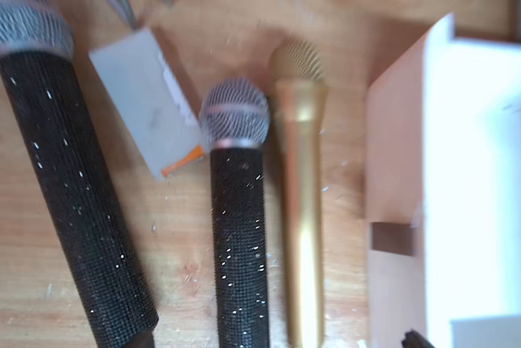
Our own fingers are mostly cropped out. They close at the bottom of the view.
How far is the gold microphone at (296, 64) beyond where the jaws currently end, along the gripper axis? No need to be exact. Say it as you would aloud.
five inches
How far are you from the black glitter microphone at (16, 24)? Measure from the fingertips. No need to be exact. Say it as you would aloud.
nine inches
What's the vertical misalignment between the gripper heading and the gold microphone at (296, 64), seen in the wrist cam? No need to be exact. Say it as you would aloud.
up: four inches
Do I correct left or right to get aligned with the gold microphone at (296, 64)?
right
